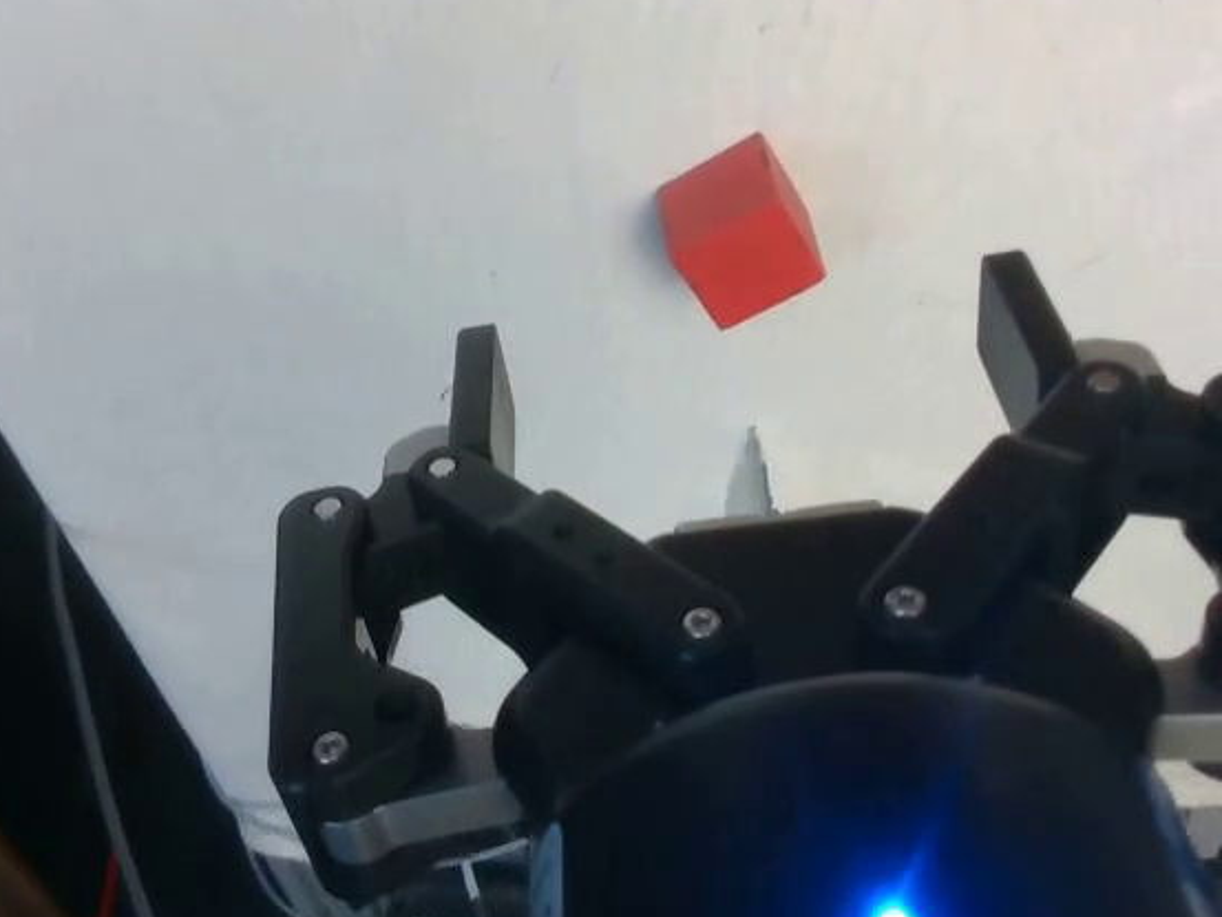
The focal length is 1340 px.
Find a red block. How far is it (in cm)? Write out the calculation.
Pixel: (739, 228)
Edges: (701, 165), (775, 303)
Size in the image = √((775 − 701)² + (303 − 165)²) = 157 px
True size ≈ 6.6 cm
Depth = focal length × true size ÷ size in the image = 1340 × 6.6 ÷ 157 = 56.3 cm
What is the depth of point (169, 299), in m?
0.61
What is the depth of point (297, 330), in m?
0.63
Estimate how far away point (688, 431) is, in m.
0.68
